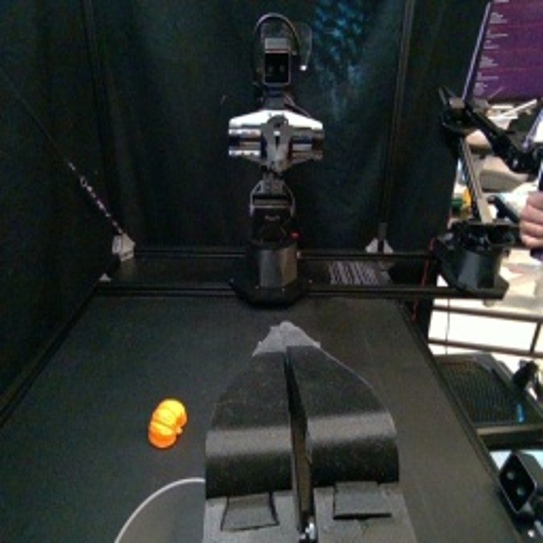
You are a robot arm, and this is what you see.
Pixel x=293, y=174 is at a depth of 103.5 cm.
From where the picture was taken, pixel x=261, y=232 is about 79.2 cm away.
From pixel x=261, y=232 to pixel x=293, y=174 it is 30.3 cm.
